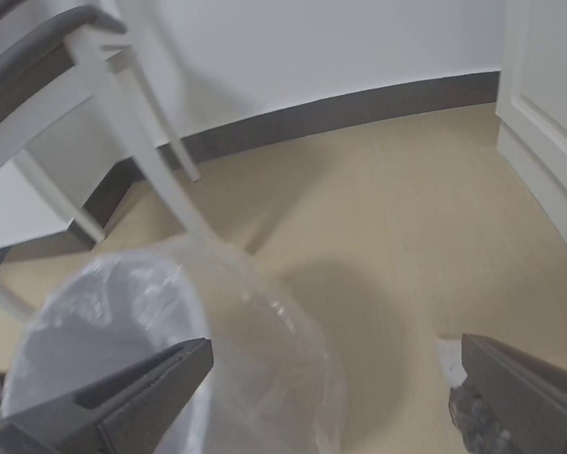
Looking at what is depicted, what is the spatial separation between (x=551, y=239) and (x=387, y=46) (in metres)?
0.535

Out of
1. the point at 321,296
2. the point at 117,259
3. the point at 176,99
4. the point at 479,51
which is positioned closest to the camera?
the point at 117,259

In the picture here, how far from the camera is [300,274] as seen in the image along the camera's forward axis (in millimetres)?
447

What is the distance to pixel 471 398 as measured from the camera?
6.62 inches

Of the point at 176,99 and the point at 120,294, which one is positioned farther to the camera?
the point at 176,99

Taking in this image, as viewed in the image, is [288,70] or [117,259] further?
[288,70]

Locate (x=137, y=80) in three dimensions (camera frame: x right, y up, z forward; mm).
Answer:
(-341, 318, 543)

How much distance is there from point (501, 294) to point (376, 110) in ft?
1.765

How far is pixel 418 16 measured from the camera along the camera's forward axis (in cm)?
45.6

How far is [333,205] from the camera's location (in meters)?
0.521

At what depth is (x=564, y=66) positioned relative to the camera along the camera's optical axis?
189 millimetres

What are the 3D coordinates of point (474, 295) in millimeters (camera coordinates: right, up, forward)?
(258, -101, 316)

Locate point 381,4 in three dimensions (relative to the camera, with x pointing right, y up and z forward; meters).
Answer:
(0.195, 0.484, 0.455)

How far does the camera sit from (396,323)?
339mm

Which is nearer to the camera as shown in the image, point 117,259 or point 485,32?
point 117,259

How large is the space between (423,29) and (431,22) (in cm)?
2.7

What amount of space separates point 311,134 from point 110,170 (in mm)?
649

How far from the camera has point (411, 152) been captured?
545 millimetres

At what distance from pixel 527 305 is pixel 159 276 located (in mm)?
430

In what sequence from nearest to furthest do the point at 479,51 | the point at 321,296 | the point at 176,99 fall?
the point at 321,296
the point at 479,51
the point at 176,99

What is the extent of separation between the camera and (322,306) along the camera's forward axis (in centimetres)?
39.6

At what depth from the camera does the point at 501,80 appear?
344 mm

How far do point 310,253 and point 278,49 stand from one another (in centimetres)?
47.2
